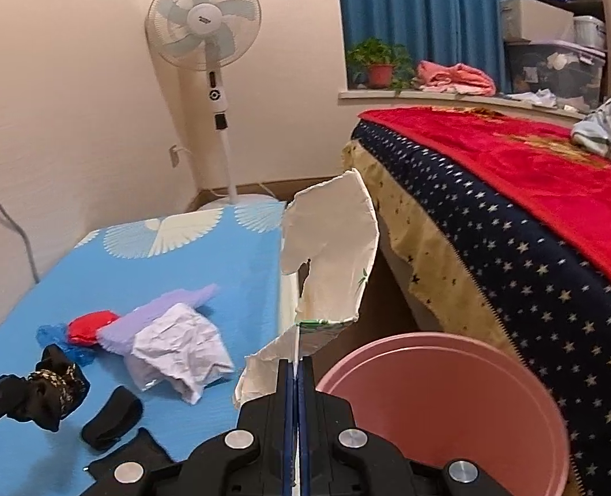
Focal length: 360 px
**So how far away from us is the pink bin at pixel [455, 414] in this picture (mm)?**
Around 361 millimeters.

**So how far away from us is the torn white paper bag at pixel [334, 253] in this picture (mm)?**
Around 152 millimeters.

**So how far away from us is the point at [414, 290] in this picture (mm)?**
Around 589 millimeters.

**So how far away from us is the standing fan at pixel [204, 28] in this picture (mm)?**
Around 1086 millimeters.

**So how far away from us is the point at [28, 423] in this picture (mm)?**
Around 255 millimeters.

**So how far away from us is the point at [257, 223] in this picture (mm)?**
Around 634 millimeters.

